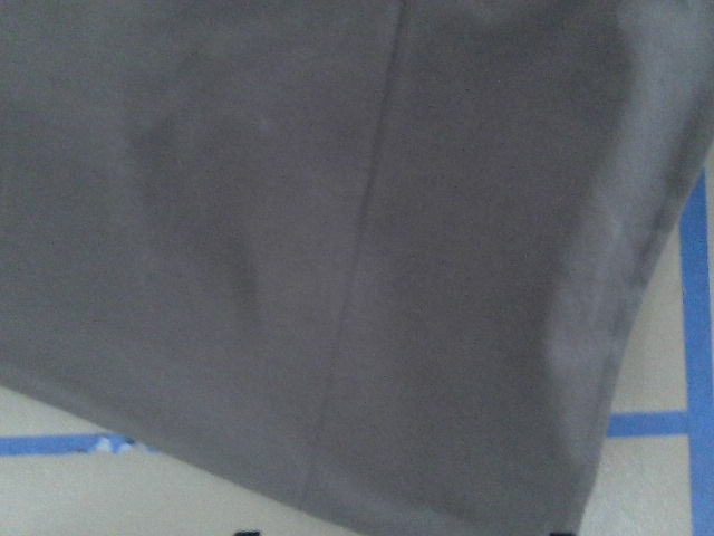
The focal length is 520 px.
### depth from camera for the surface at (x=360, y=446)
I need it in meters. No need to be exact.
0.22 meters

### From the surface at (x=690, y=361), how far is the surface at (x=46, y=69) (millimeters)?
297 millimeters

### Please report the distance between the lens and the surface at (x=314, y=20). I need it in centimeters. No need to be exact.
21 centimeters

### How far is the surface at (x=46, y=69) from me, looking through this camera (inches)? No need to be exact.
9 inches

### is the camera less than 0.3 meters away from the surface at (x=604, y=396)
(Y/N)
Y

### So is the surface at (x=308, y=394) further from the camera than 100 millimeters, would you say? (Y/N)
Y

